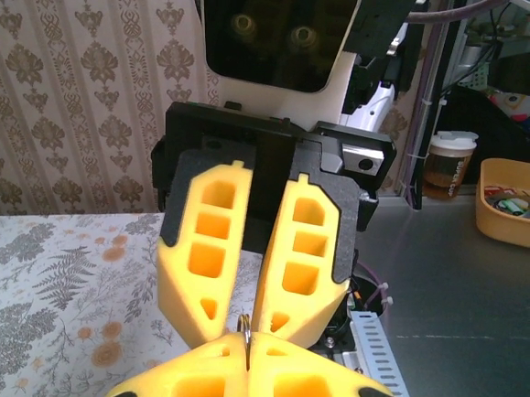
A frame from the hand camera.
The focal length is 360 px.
Longest visible extent of the cup in cm? about 14.2 cm
Any idea how wide the cup is in cm? about 8.0 cm
Along the viewing direction, how far away is the yellow bin in cm? about 63.3 cm
